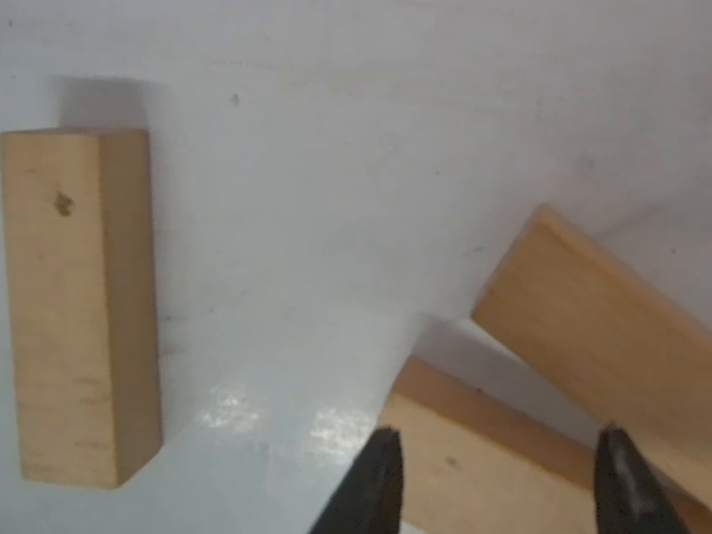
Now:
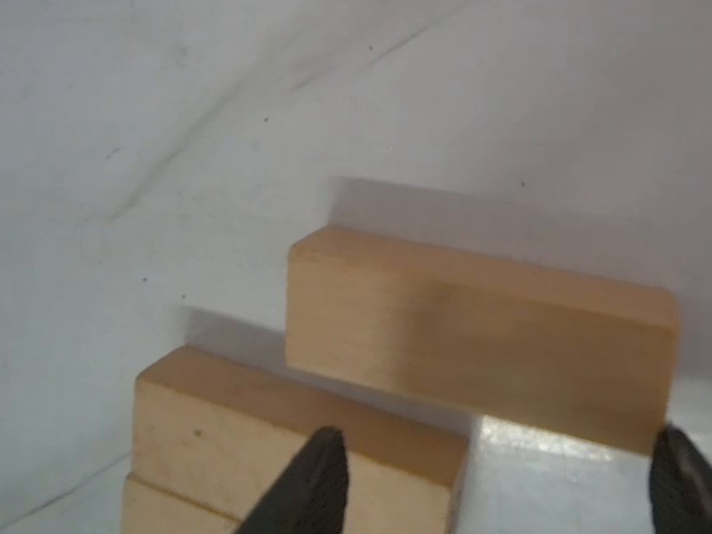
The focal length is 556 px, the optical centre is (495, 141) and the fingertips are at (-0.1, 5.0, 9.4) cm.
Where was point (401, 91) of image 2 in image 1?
out of view
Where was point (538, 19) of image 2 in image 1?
out of view
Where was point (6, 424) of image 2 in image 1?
[245, 518]
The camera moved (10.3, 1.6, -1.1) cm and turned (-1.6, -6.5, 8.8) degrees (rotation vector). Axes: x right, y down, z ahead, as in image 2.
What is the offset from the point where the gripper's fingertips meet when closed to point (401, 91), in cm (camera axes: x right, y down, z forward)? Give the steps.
In image 1: out of view, so can't triangulate
Estimated depth ≈ 11.6 cm
Right of the camera = (x - centre x) × depth / focal length = (401 - 495) × 11.6 / 556 = -2.0 cm
Down from the camera = (y - centre y) × depth / focal length = (91 - 141) × 11.6 / 556 = -1.0 cm
Offset = (right, down, depth) - fingertips = (-2.0, -1.0, 11.6) - (-0.1, 5.0, 9.4) = (-1.9, -6.0, 2.2) cm
Between the fingers? no
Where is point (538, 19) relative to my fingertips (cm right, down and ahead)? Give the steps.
In image 1: out of view, so can't triangulate
Estimated depth ≈ 10.7 cm
Right of the camera ≈ 0.8 cm
Down from the camera ≈ -2.2 cm
Offset = (right, down, depth) - fingertips = (0.8, -2.2, 10.7) - (-0.1, 5.0, 9.4) = (0.9, -7.2, 1.3) cm
Between the fingers? no
